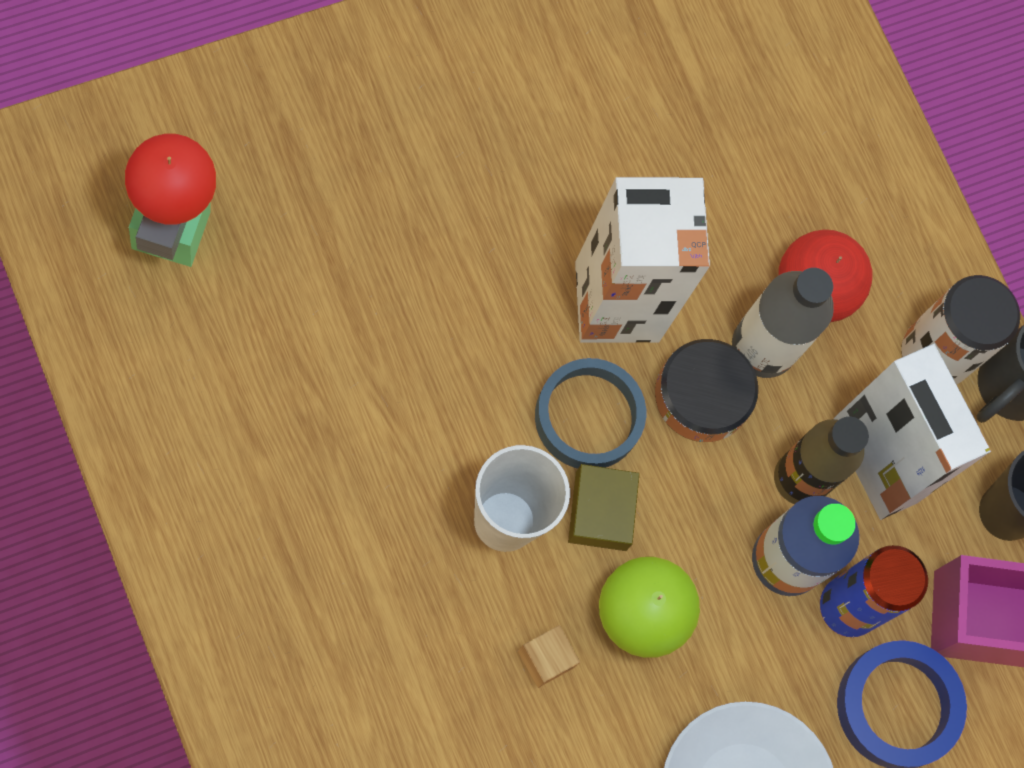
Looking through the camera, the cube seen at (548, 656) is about 1.67 m away.
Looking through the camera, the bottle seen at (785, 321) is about 1.68 m away.
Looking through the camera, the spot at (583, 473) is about 1.72 m away.
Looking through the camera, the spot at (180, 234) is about 1.70 m away.
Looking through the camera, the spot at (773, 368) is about 1.77 m away.
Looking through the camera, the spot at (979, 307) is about 1.71 m away.
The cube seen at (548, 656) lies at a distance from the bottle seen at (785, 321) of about 0.33 m.
